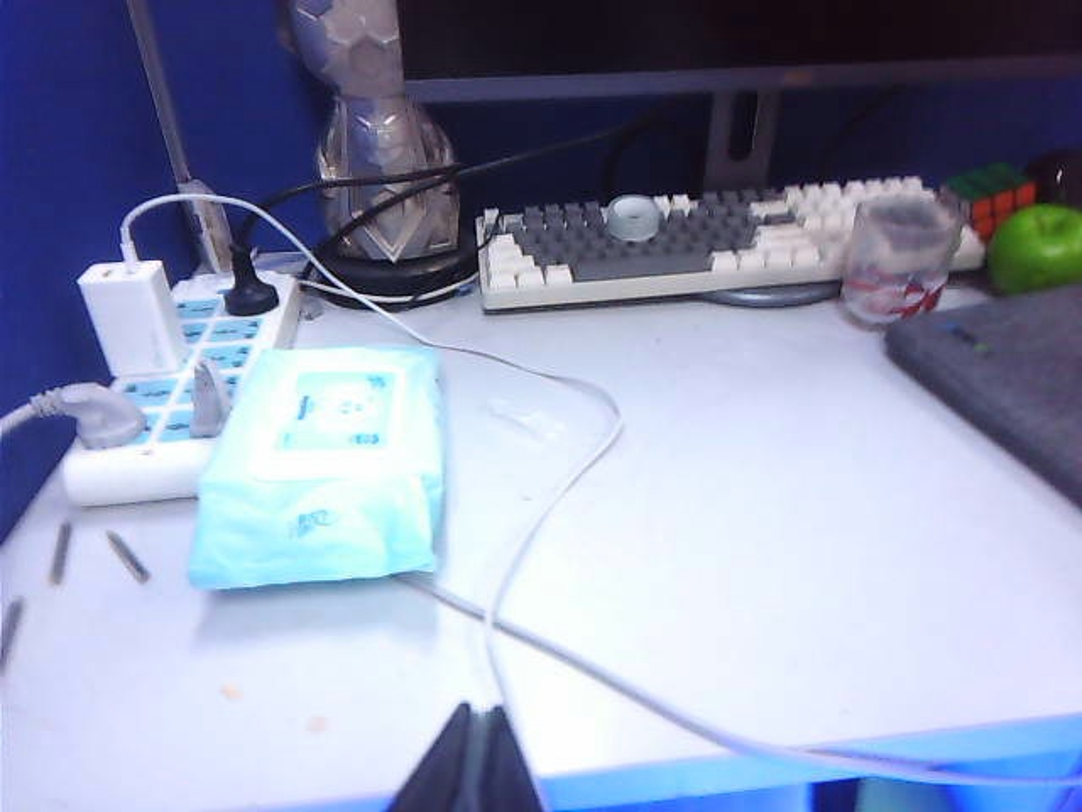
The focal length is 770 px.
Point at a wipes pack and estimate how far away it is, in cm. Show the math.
Location: (323, 459)
Edges: (205, 468), (443, 468)
Size in pixels = 443 - 205 = 238 px
True size ≈ 12.0 cm
Depth = focal length * true size / size in pixels = 770 * 12.0 / 238 = 38.8 cm
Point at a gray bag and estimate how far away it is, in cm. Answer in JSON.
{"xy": [1006, 362], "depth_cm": 53.0}
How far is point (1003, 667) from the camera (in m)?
0.344
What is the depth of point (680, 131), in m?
0.772
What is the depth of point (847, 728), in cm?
32.0
